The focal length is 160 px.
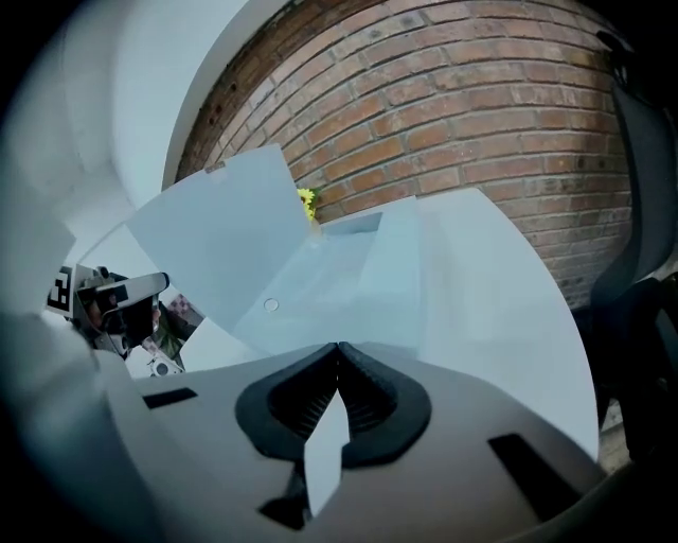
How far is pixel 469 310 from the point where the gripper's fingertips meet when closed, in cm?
14.9

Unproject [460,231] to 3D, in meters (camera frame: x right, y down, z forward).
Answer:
(0.207, -0.062, 0.229)

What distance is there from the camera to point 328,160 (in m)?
0.419

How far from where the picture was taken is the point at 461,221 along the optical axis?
247mm

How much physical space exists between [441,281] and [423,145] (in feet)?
1.144

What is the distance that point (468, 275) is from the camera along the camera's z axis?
167 millimetres

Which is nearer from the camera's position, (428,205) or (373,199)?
(428,205)

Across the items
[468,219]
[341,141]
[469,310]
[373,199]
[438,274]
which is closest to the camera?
[469,310]

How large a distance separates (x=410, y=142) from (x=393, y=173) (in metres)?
0.091

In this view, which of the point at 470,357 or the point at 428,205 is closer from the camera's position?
the point at 470,357

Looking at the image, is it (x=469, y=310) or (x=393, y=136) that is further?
(x=393, y=136)

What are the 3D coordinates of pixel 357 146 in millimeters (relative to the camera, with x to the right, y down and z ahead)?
(51, -325, 367)

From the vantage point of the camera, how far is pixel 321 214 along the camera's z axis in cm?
55.6

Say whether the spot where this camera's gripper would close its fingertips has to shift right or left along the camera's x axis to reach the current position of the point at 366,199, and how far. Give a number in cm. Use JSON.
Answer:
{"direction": "right", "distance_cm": 9.1}

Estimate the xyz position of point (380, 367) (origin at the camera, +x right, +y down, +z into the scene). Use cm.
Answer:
(2.2, 5.1, 7.3)

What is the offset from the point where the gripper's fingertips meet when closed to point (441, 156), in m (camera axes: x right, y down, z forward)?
(0.260, -0.329, 0.200)

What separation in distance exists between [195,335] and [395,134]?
0.785 m

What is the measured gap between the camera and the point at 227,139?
45.2cm

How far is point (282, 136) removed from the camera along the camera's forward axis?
15.88 inches

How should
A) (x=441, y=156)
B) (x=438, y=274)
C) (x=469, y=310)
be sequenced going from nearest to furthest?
(x=469, y=310)
(x=438, y=274)
(x=441, y=156)

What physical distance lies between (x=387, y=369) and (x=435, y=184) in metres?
0.458

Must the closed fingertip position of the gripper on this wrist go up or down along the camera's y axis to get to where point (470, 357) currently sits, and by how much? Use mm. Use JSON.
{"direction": "down", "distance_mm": 26}

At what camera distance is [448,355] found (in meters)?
0.120

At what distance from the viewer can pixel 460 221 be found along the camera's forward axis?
0.816ft

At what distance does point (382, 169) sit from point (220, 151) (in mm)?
671

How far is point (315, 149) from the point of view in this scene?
0.406m

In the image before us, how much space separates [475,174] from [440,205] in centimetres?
14.1
